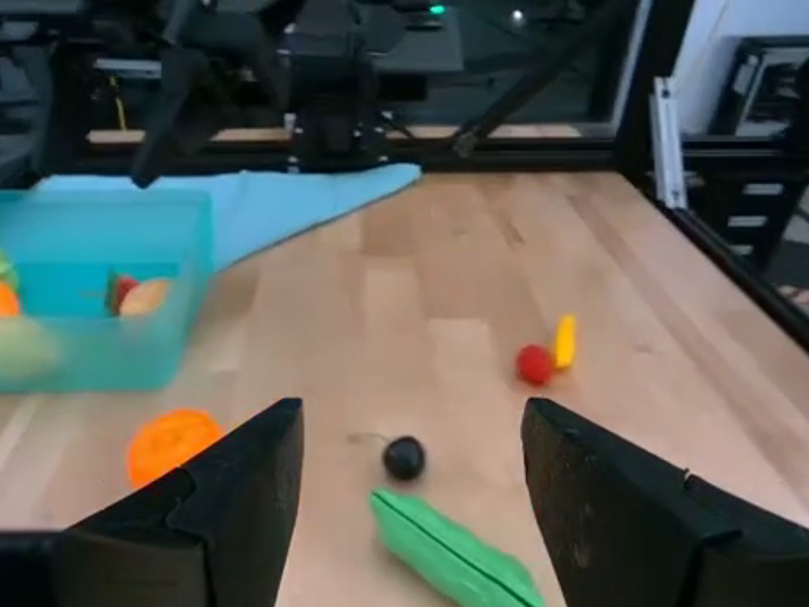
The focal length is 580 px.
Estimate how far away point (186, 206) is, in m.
0.495
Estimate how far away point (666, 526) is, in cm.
6.4
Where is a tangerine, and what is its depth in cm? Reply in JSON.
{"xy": [172, 443], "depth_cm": 29.6}
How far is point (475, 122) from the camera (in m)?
0.665
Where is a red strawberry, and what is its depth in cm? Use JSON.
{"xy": [535, 363], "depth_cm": 38.4}
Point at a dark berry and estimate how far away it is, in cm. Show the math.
Location: (406, 459)
Edges: (403, 436), (403, 482)
Size in the image = 482 − 436 = 46 px
True size ≈ 2.5 cm
Depth = focal length × true size / size in the image = 580 × 2.5 / 46 = 31.5 cm
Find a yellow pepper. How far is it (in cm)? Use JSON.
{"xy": [565, 338], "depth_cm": 41.2}
